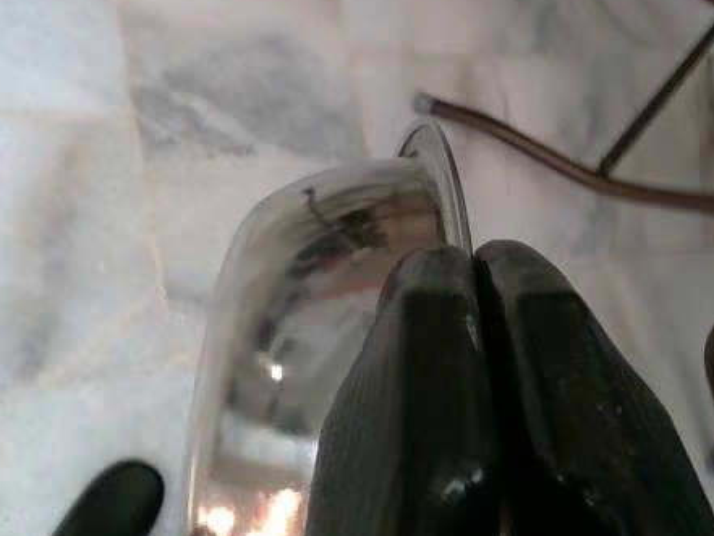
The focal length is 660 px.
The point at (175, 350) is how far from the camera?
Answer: Approximately 66.1 cm.
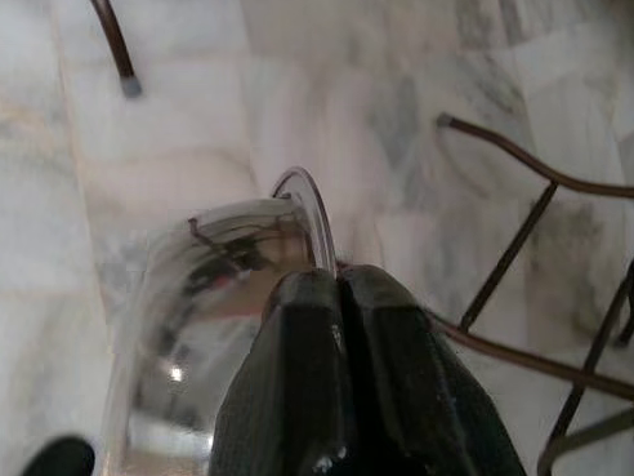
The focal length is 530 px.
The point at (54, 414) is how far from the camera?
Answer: Approximately 59.4 cm.
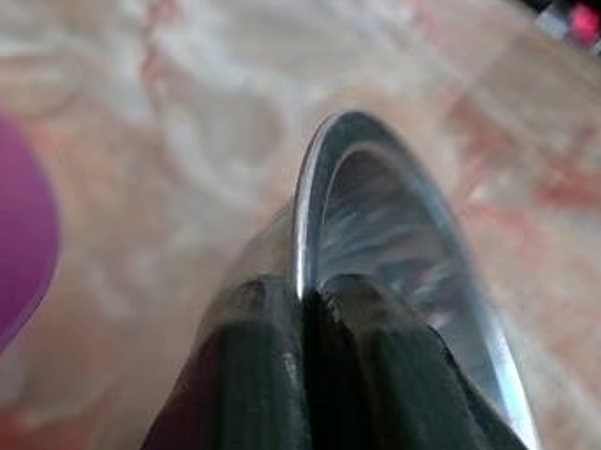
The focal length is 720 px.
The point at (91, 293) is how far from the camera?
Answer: Approximately 21.0 cm.
